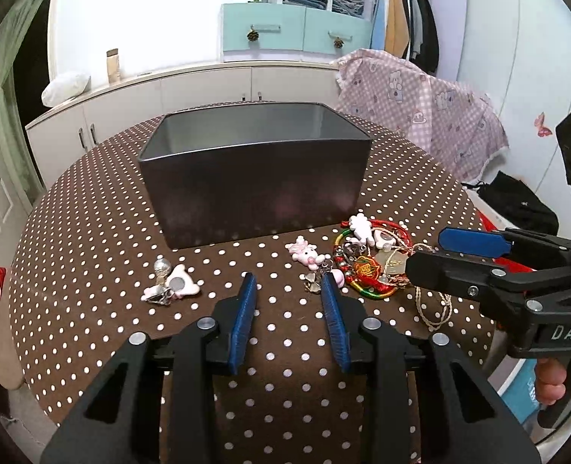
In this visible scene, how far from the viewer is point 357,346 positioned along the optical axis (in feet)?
0.221

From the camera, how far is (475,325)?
0.109 meters

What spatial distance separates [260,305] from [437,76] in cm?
156.8

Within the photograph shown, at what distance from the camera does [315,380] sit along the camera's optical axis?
0.094 meters

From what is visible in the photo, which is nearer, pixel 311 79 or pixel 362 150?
pixel 362 150

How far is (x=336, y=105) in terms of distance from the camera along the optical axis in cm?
97.5

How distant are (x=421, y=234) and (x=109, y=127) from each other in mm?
1092

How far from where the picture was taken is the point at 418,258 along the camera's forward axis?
0.330 ft

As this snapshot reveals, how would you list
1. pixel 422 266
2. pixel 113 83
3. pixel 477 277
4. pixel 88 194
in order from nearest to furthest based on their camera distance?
pixel 477 277
pixel 422 266
pixel 88 194
pixel 113 83

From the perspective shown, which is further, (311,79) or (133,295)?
(311,79)

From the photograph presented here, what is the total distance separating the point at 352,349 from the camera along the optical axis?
0.066 m

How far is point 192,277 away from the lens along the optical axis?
5.17 inches

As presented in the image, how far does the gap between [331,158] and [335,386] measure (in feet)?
0.404

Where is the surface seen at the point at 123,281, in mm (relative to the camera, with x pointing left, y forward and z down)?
(104, 122, 33)

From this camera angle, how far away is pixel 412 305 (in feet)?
0.408

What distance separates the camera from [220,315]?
8.8 cm

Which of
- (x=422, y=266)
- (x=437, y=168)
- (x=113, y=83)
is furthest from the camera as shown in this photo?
(x=113, y=83)

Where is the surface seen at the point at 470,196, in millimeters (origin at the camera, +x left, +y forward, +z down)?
(-876, 845, -159)

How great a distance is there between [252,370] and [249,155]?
10.7 centimetres

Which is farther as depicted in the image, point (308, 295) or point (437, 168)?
point (437, 168)

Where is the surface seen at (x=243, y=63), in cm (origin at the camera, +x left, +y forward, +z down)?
(17.0, 74.0, -66.2)

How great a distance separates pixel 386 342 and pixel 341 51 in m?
1.230

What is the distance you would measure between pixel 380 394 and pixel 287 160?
0.115 metres
